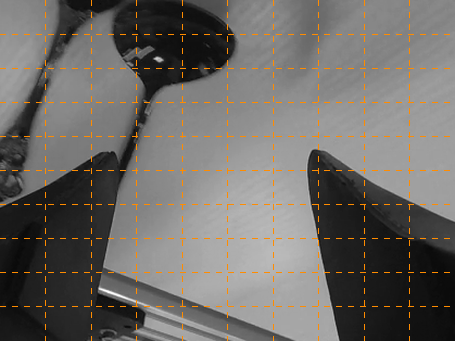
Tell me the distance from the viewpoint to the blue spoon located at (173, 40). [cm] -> about 14.4 centimeters
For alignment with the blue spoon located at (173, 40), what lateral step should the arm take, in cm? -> left by 1.3 centimeters
